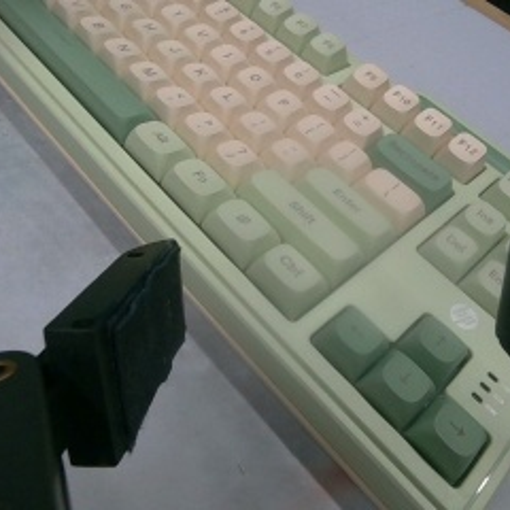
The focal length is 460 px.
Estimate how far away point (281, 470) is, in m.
0.137
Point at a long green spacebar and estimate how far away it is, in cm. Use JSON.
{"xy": [105, 94], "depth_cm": 17.6}
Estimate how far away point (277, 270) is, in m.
0.145
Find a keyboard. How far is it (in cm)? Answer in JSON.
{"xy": [338, 202], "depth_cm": 16.8}
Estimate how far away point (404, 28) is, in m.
0.349
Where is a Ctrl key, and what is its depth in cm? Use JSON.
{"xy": [281, 273], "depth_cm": 14.5}
